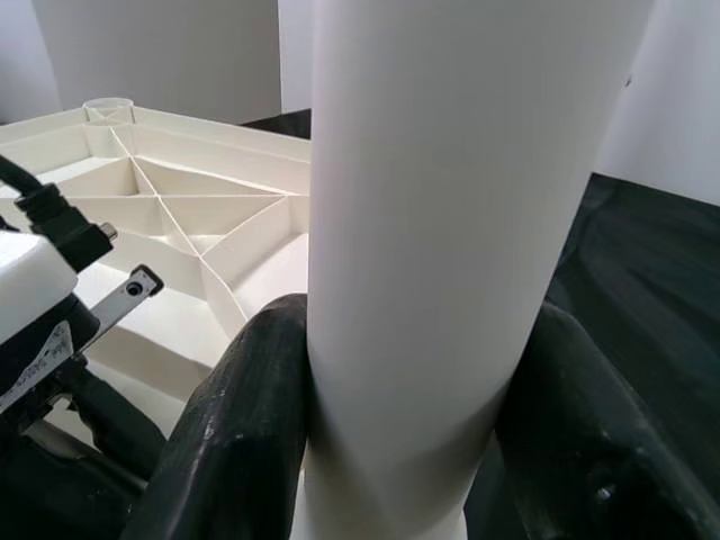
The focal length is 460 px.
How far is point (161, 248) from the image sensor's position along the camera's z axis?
0.912 feet

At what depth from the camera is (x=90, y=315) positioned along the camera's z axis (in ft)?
0.37

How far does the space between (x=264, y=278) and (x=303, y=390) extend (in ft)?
0.80

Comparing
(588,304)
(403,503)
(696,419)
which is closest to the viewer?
(403,503)

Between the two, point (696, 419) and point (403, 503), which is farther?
point (696, 419)

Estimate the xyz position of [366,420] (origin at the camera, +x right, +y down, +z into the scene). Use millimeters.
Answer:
(1, 23, 66)

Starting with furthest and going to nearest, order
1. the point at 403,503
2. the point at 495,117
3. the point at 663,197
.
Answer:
the point at 663,197 > the point at 403,503 > the point at 495,117

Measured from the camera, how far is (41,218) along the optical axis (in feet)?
0.37

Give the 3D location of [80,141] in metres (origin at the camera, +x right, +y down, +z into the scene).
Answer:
(-0.296, -0.131, 0.476)

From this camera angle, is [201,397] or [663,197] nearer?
[201,397]

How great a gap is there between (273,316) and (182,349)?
0.20m

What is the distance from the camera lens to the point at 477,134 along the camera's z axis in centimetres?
5.1

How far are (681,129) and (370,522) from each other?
0.51 meters

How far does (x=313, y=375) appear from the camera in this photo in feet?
0.23

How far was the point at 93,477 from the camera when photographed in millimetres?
166

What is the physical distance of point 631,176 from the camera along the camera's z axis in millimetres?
486

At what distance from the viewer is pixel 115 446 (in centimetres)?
17.7

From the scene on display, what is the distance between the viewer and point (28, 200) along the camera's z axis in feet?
0.36

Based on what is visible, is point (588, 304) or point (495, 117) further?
point (588, 304)

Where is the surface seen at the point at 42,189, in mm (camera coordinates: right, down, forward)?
(-80, -19, 113)

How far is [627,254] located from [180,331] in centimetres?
34.3

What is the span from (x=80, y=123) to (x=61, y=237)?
463mm

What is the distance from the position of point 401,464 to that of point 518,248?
3.7 cm
